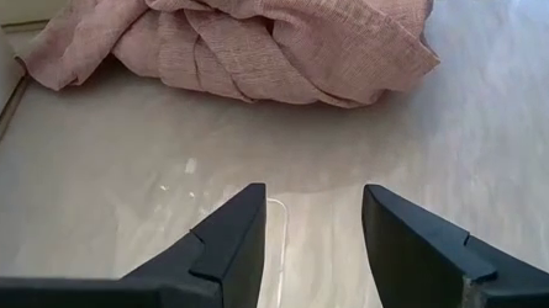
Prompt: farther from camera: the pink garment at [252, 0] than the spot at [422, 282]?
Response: yes

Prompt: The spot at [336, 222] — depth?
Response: I'd say 21.4 centimeters.

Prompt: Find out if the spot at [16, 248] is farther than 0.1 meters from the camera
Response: yes

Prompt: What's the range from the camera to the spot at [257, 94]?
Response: It's about 25.0 centimeters away.

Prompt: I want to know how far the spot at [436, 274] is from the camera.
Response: Depth: 6.8 centimeters.

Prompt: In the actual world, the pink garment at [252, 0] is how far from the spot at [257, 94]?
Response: I get 5.8 centimeters.

